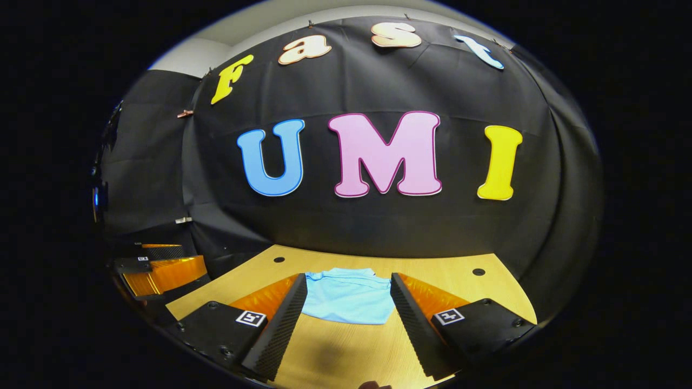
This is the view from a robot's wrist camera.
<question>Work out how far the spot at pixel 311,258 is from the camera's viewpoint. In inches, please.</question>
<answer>28.2 in</answer>
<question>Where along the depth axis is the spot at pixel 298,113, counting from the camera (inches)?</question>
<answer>20.7 in</answer>
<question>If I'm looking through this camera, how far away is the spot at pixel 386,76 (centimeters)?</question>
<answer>42.6 cm</answer>
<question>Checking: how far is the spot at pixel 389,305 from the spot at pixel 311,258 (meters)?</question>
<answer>0.427 m</answer>
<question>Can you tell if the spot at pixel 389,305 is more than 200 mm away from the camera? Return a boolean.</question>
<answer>true</answer>
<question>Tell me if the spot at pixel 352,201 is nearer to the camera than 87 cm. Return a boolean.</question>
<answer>true</answer>
